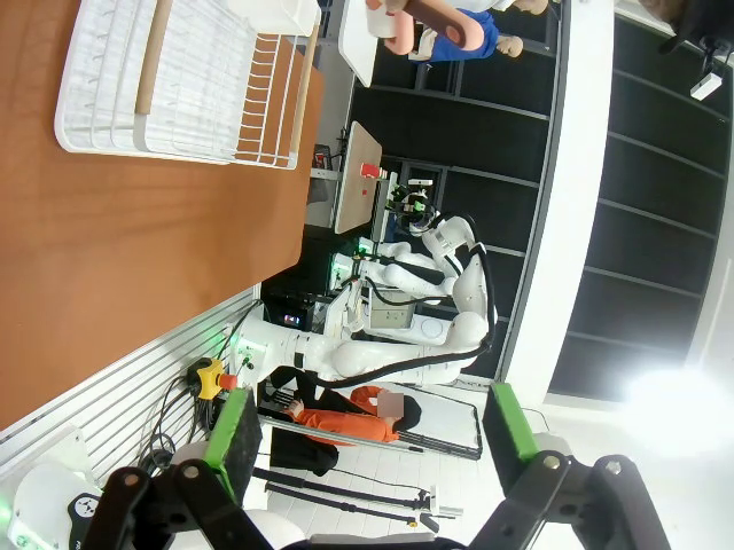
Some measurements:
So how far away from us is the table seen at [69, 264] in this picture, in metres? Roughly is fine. 0.38 metres
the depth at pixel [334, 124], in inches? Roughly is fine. 172 inches
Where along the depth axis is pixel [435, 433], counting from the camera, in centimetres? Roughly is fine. 362 centimetres
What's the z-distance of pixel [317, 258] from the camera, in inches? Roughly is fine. 86 inches
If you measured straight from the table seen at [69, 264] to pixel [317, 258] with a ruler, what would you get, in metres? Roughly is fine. 1.82 metres
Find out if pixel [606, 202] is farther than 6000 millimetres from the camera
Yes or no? no
